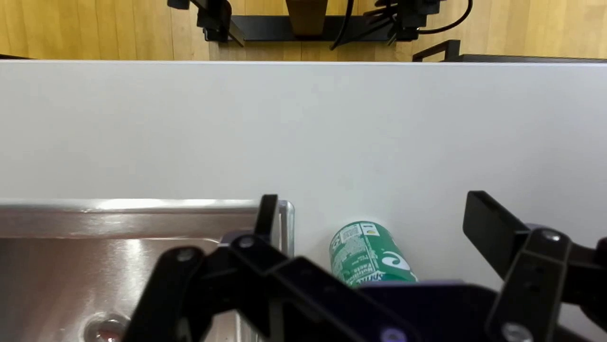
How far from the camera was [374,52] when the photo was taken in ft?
3.589

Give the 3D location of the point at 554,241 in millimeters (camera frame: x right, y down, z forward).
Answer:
(78, 23, 109)

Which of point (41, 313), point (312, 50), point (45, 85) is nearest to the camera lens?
point (45, 85)

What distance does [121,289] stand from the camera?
422 mm

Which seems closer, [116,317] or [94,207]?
[94,207]

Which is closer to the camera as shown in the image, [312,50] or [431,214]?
[431,214]

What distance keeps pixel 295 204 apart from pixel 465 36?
3.380 ft

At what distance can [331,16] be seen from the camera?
100.6 cm

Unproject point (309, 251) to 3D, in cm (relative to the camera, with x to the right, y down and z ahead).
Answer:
(0.3, 7.3, 29.8)

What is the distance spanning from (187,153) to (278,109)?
0.083 meters

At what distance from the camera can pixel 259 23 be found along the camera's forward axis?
1.031 metres

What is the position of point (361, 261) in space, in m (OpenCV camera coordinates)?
(0.035, 0.060, 0.223)

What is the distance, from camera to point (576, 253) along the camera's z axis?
0.114 m

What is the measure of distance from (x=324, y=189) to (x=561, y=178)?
0.194m

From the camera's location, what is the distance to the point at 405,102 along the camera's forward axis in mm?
272

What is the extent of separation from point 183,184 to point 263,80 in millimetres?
108

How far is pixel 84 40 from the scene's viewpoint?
1.104 meters

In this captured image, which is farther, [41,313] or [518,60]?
[41,313]

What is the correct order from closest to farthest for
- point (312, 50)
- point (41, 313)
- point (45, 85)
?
point (45, 85)
point (41, 313)
point (312, 50)

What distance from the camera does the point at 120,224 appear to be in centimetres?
29.1

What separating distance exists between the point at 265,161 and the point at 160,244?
0.673ft

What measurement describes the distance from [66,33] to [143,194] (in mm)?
1120

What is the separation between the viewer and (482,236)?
0.149m
